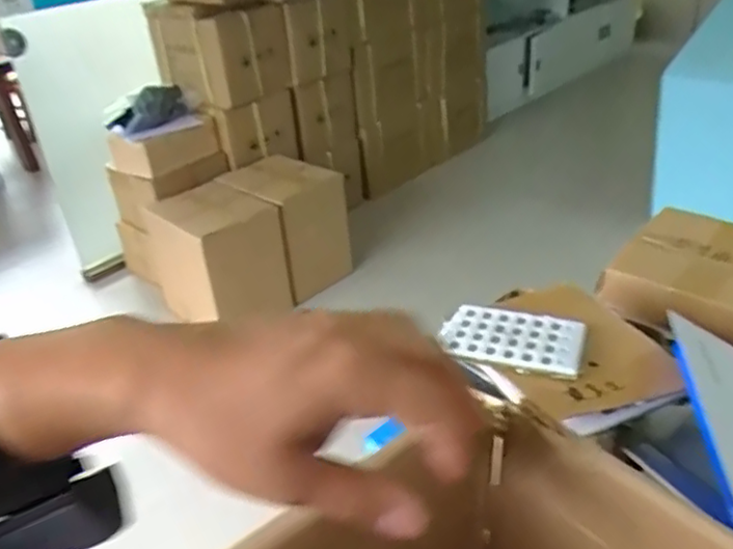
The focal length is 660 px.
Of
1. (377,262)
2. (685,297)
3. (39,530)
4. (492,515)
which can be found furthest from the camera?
(377,262)

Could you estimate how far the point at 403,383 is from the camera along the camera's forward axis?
0.27m

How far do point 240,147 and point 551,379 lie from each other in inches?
73.90

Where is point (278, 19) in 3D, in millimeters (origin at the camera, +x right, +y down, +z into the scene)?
(-305, -886, 2293)

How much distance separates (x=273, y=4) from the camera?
226.1 centimetres

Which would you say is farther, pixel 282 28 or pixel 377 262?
pixel 377 262

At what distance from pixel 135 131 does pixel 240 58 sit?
439 mm

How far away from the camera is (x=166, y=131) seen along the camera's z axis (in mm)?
2169

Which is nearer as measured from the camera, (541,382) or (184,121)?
(541,382)

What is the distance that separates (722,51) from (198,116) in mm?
1708

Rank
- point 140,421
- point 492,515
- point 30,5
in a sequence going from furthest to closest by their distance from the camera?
1. point 30,5
2. point 492,515
3. point 140,421

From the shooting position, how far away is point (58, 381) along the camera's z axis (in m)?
0.26

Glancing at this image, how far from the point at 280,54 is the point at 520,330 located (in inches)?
72.09

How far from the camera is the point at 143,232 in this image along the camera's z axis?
7.778 feet

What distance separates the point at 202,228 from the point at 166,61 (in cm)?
66.3

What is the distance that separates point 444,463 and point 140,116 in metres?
2.02

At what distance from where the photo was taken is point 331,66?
2535 mm

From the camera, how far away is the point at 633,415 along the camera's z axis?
2.125 feet

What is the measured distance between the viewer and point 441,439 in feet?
0.93

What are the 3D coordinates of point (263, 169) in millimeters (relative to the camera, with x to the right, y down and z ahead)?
(-361, -367, 2310)

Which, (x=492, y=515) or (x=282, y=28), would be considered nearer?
(x=492, y=515)

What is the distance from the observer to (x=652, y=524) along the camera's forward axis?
319mm

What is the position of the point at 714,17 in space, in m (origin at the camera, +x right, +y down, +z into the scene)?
(1.091, -0.806, 2.076)
